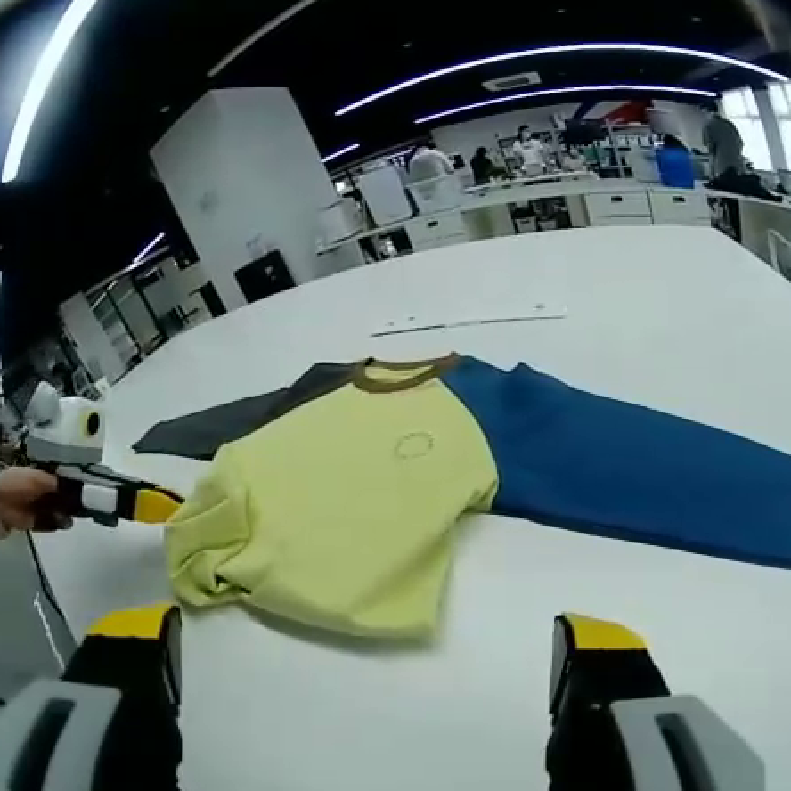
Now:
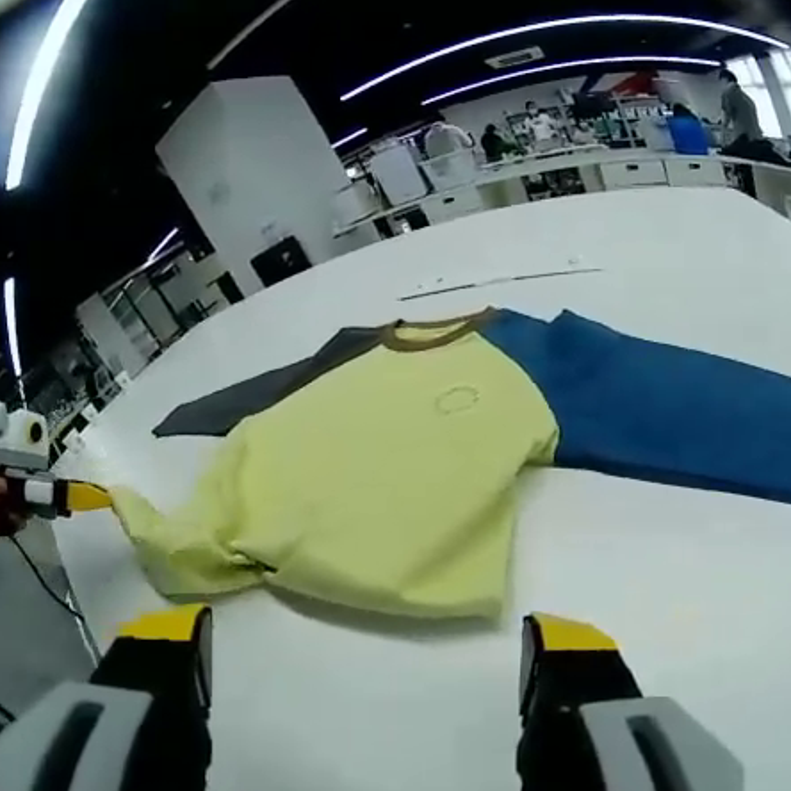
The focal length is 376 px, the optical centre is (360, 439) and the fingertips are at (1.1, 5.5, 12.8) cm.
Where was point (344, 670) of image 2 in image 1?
[304, 678]
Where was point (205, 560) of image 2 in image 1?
[193, 578]
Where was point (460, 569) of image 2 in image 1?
[401, 599]
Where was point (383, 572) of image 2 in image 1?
[339, 598]
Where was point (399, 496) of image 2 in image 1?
[355, 533]
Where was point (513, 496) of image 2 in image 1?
[451, 539]
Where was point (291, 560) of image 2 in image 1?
[263, 584]
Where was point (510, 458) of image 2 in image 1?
[452, 504]
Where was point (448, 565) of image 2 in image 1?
[392, 595]
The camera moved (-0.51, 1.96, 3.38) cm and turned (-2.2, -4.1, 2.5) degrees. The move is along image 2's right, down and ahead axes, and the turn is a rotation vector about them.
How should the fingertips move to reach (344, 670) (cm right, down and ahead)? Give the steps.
Match in image 1: (304, 678)
Lens distortion: too large to triangulate
Depth ≈ 15.5 cm
Right of the camera ≈ -0.7 cm
Down from the camera ≈ 11.0 cm
Offset = (right, down, depth) - fingertips = (-0.7, 11.0, 15.5) - (1.1, 5.5, 12.8) = (-1.8, 5.5, 2.7) cm
Between the fingers? no
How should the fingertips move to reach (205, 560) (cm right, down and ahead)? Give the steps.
Match in image 1: (193, 578)
Lens distortion: too large to triangulate
Depth ≈ 21.7 cm
Right of the camera ≈ -9.9 cm
Down from the camera ≈ 7.7 cm
Offset = (right, down, depth) - fingertips = (-9.9, 7.7, 21.7) - (1.1, 5.5, 12.8) = (-11.0, 2.2, 8.9) cm
Between the fingers? no
